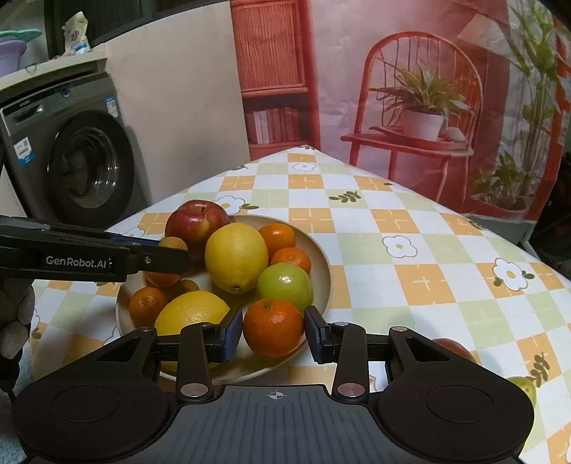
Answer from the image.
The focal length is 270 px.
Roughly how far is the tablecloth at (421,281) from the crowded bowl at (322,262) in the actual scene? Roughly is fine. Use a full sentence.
The direct distance between the tablecloth at (421,281) and the crowded bowl at (322,262) works out to 11 cm.
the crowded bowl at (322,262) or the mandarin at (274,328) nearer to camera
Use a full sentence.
In the depth comparison of the crowded bowl at (322,262) and the mandarin at (274,328), the closer one is the mandarin.
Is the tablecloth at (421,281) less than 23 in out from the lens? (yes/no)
yes
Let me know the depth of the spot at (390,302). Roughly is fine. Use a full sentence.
The z-distance from the camera to the spot at (390,302) is 22 cm.
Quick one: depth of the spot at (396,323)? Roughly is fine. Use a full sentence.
Seen from the camera, the spot at (396,323) lies at a depth of 20 cm.
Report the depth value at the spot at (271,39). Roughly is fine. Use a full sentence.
The spot at (271,39) appears at a camera distance of 53 cm.
